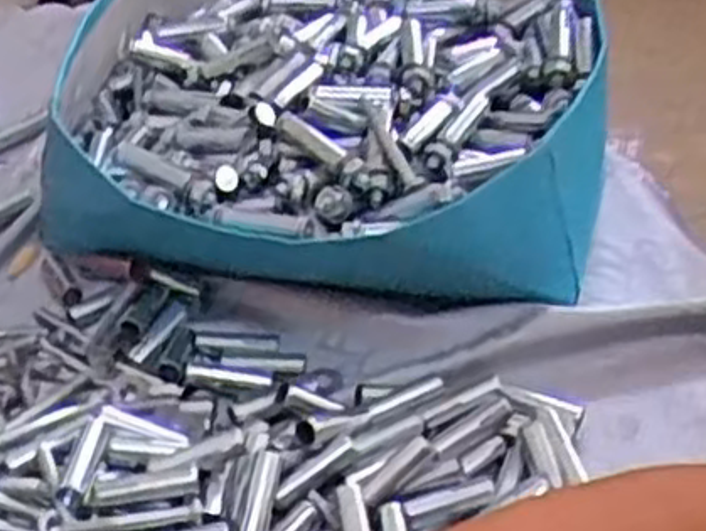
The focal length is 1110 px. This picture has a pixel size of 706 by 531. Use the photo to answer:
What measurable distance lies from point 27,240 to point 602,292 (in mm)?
302

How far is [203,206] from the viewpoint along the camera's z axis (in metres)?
0.50

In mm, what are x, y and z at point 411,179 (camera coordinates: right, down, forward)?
(26, -39, 502)

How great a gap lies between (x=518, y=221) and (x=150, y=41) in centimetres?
22.0

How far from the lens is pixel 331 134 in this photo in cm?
52.0

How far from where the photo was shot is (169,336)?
1.726 feet

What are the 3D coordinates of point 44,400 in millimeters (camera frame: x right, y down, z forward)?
(-136, 60, 483)

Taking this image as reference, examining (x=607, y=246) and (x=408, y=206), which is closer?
(x=408, y=206)

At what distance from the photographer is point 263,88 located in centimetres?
55.3

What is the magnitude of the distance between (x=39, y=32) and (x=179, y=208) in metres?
0.35

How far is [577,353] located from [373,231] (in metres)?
0.11

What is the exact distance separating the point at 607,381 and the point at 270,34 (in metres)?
0.25

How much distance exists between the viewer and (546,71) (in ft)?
1.85

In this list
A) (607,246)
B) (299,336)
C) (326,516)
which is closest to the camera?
(326,516)

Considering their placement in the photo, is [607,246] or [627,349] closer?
[627,349]

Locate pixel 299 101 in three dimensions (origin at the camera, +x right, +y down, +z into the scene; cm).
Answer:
(-2.5, -7.7, 52.1)

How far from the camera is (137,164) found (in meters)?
0.51

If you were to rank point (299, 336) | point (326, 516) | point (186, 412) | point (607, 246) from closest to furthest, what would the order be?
point (326, 516)
point (186, 412)
point (299, 336)
point (607, 246)

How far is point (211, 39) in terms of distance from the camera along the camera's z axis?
1.930 ft

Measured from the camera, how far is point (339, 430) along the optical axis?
1.473 ft

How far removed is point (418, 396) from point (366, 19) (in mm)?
223

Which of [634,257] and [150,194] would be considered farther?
[634,257]

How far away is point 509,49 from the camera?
22.84 inches
